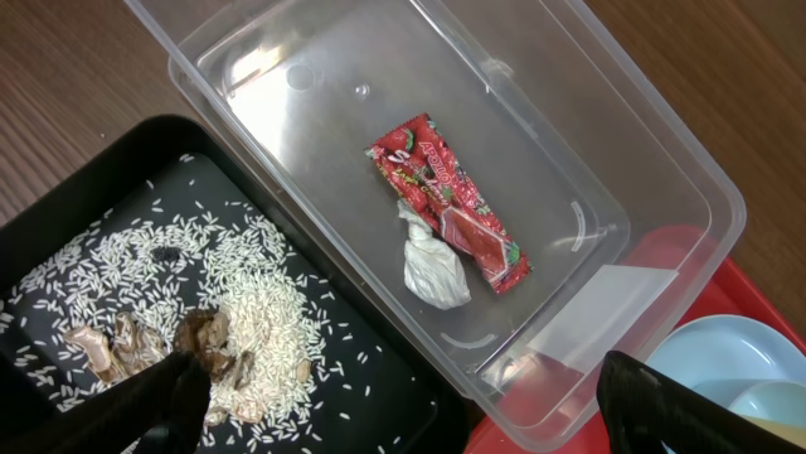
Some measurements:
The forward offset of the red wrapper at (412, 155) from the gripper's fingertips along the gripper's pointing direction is twenty centimetres.
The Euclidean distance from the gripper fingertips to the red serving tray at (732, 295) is thirty-five centimetres.
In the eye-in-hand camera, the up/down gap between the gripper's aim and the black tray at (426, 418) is seventeen centimetres down.
